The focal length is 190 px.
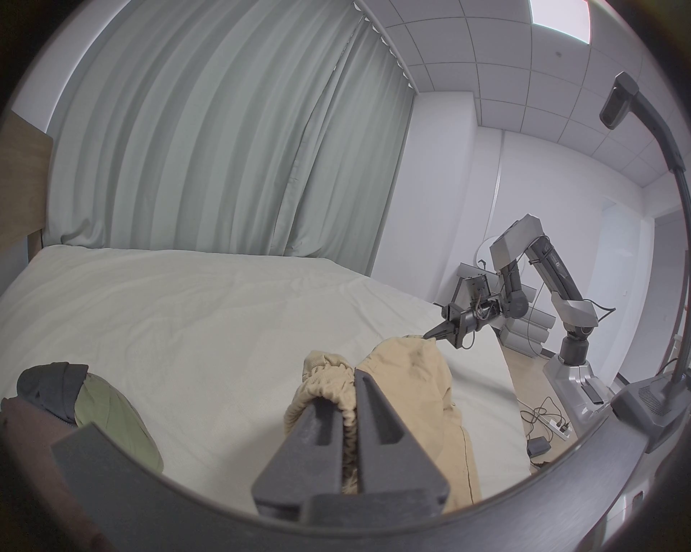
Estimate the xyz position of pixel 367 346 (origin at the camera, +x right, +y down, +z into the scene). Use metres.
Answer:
(0.059, 0.186, 0.472)

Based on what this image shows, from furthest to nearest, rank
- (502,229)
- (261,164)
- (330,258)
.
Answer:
(502,229) → (330,258) → (261,164)

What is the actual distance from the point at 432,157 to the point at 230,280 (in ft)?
7.72

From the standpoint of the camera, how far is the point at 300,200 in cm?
134.6

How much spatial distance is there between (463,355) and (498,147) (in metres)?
3.12

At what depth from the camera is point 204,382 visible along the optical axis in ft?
0.74

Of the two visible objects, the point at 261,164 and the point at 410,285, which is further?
the point at 410,285

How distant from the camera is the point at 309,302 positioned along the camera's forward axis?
65.7 centimetres

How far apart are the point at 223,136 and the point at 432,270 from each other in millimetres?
2153

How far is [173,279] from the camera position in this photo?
48.4 cm

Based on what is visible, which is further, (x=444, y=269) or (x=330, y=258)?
(x=444, y=269)

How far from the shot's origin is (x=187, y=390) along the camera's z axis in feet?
0.65

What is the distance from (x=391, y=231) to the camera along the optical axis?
84.27 inches

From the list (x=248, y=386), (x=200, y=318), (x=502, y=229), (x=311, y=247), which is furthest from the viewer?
(x=502, y=229)

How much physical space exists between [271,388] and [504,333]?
2692 millimetres

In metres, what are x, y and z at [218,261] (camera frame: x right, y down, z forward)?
(-0.615, -0.071, 0.797)

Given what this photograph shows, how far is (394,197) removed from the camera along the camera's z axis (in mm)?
2094

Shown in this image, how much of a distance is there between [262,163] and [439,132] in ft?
6.84

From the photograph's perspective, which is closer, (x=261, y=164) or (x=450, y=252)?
(x=261, y=164)

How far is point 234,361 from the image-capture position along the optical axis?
0.29 metres

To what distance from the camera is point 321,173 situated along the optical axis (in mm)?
1327

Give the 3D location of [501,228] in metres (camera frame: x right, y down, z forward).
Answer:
(2.096, -0.642, 2.015)

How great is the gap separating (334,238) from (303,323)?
4.233ft
